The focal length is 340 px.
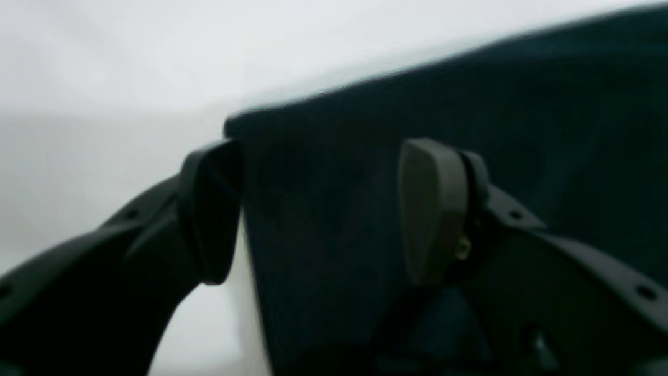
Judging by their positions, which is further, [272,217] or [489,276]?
[272,217]

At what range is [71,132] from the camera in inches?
6.40

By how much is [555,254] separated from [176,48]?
0.587 ft

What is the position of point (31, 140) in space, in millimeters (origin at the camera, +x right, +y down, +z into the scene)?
(-147, -23, 161)

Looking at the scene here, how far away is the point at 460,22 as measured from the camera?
6.45 inches

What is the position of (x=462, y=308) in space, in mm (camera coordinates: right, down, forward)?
(63, 59, 167)

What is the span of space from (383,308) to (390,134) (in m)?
0.086

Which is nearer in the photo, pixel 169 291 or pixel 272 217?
pixel 169 291

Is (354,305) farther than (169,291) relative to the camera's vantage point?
Yes

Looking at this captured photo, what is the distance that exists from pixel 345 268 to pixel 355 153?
5.9 centimetres

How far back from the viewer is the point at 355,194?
0.520 ft

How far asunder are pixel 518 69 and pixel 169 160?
17.3 centimetres

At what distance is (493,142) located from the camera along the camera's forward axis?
0.471ft

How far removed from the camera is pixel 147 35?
166 millimetres

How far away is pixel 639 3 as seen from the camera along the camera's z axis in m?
0.160

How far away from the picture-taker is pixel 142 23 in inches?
6.56

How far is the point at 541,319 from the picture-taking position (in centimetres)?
6.8

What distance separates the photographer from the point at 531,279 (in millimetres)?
70

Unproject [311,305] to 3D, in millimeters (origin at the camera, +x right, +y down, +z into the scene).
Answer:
(-12, 59, 170)

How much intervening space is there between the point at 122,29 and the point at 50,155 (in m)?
0.071

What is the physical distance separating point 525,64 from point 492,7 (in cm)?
3.3
